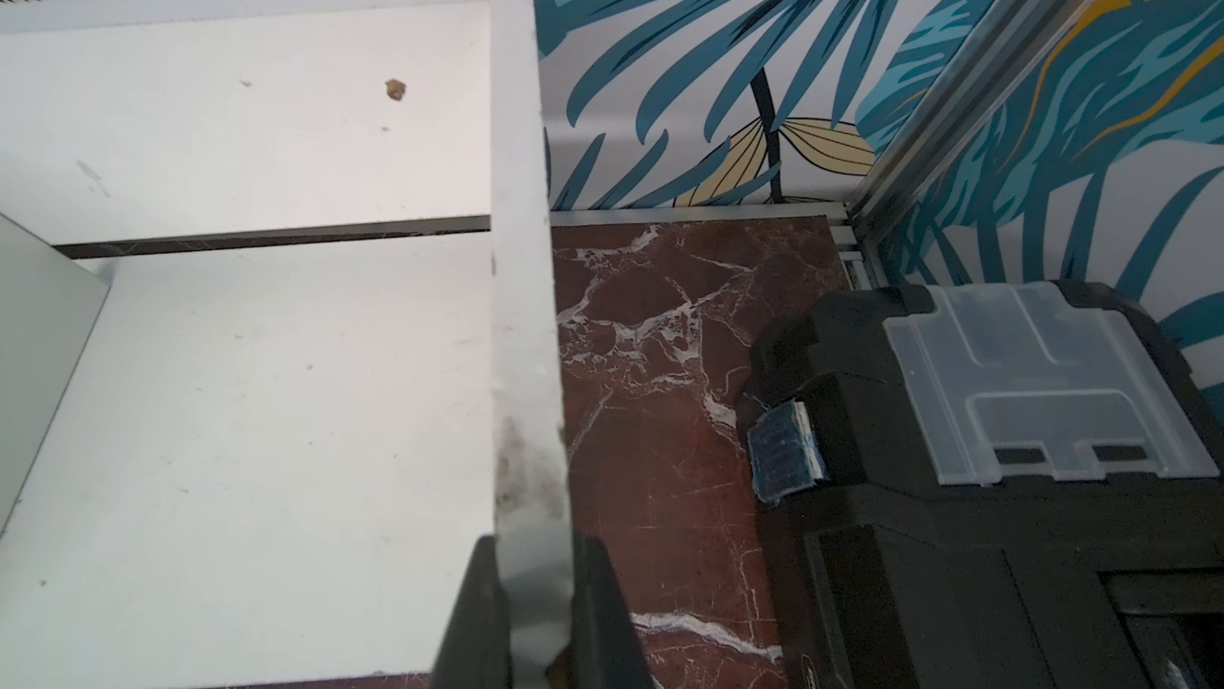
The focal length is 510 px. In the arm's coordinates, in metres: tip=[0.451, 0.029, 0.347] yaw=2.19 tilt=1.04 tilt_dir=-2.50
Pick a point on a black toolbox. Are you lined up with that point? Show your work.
Black toolbox: pixel (1013, 494)
Where the gripper would land, going straight down: (548, 566)
Error right in the picture ≈ 0.214 m
Error up in the picture ≈ 0.042 m
Picture right, in the arm's axes = (cos(yaw), sin(yaw)) = (cos(2.19), sin(2.19)) = (-0.580, 0.814)
Picture up, in the arm's axes = (-sin(yaw), cos(yaw)) = (-0.814, -0.580)
Move = error right × picture right + error up × picture up = 0.214 × (-0.580, 0.814) + 0.042 × (-0.814, -0.580) = (-0.158, 0.150) m
Target = tip + move = (0.451, 0.029) + (-0.158, 0.150) = (0.293, 0.179) m
Length of the move = √((-0.158)² + 0.150²) = 0.218 m
Lined up (within 0.02 m)? 0.218 ≥ 0.02, so no
